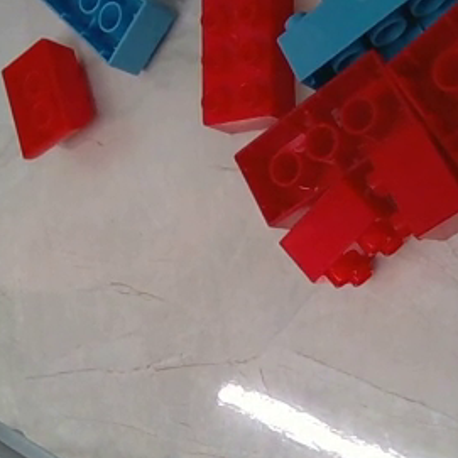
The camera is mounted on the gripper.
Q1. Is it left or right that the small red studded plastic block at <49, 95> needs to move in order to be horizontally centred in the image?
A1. right

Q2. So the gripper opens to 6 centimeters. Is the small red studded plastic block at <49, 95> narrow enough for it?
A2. yep

